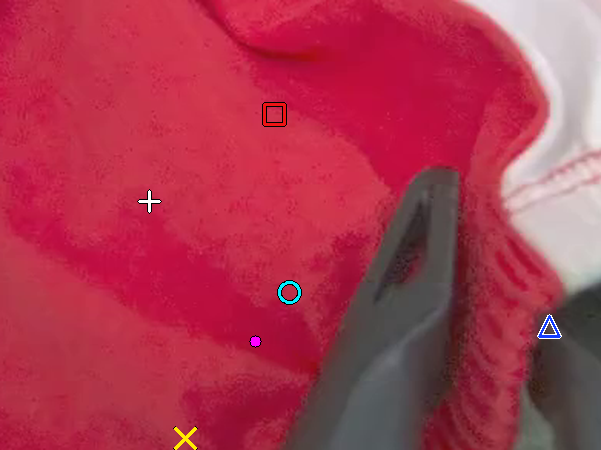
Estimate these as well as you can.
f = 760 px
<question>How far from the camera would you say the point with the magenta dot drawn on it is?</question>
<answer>5.2 inches</answer>
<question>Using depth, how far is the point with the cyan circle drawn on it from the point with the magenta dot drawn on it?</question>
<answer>0.4 inches</answer>
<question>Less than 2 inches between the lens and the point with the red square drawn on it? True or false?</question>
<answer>false</answer>
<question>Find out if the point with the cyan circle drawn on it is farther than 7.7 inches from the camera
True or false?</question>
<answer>false</answer>
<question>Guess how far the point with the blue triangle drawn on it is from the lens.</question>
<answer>3.0 inches</answer>
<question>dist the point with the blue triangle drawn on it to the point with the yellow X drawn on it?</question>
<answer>3.0 inches</answer>
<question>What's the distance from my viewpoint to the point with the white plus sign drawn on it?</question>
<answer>5.6 inches</answer>
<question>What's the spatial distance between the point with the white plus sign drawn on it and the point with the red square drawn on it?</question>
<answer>1.1 inches</answer>
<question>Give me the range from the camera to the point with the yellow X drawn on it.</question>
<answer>5.2 inches</answer>
